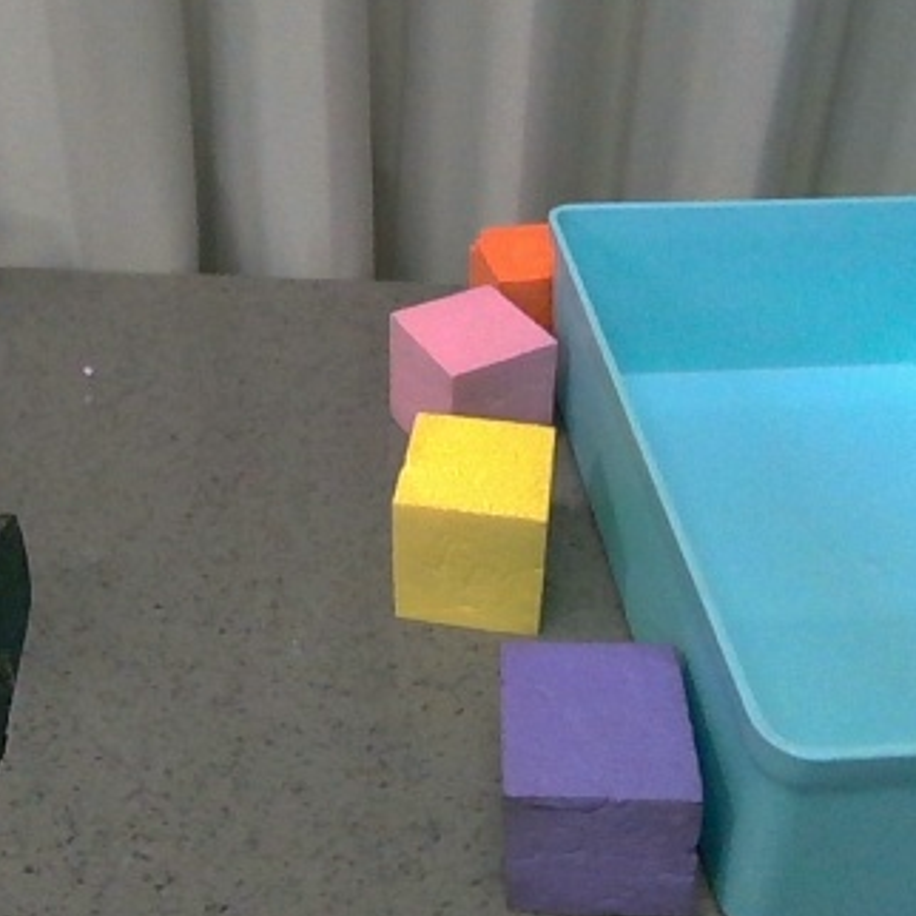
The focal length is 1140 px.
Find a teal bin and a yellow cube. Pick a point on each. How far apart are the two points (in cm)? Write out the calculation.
Teal bin: pixel (809, 385), depth ≈ 60.8 cm
Yellow cube: pixel (473, 493), depth ≈ 43.9 cm
Difference across the image ≈ 19.7 cm
Depth difference = 60.8 − 43.9 = 16.9 cm
Distance = √(difference across the image² + depth difference²) = √(19.7² + 16.9²) = 26.0 cm
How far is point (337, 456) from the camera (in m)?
0.560
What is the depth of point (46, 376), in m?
0.620
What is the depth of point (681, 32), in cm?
67.1
